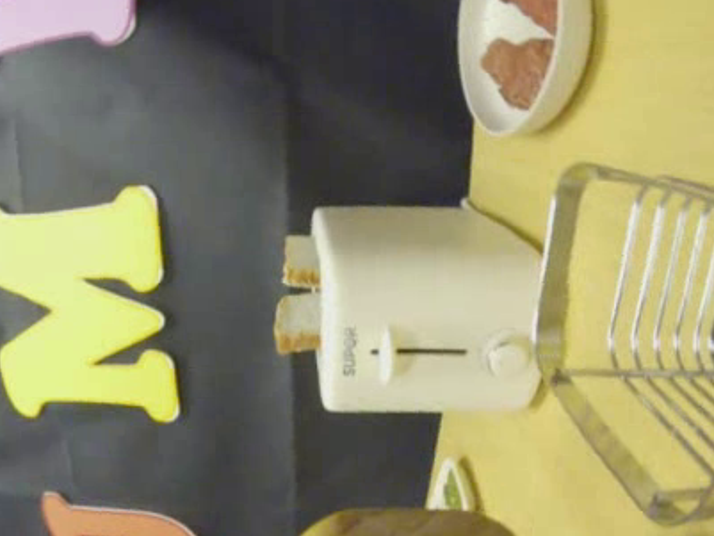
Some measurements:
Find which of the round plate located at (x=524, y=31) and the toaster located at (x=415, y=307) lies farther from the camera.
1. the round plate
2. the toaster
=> 1
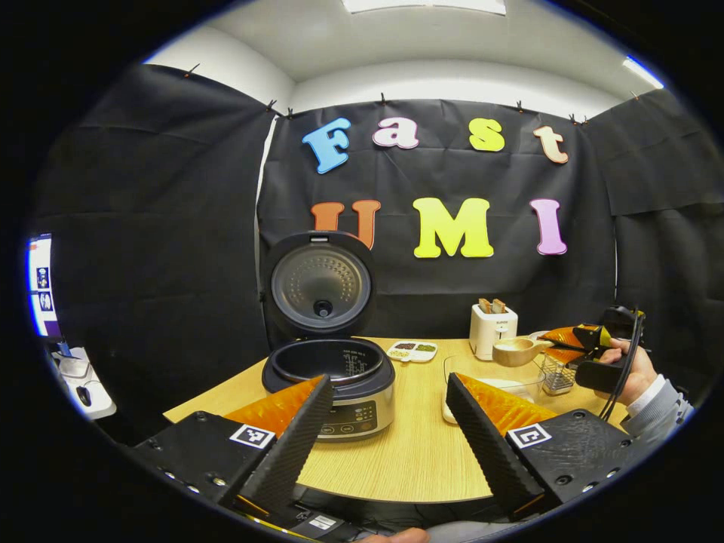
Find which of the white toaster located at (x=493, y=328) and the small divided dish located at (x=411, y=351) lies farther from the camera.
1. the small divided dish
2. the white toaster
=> 1
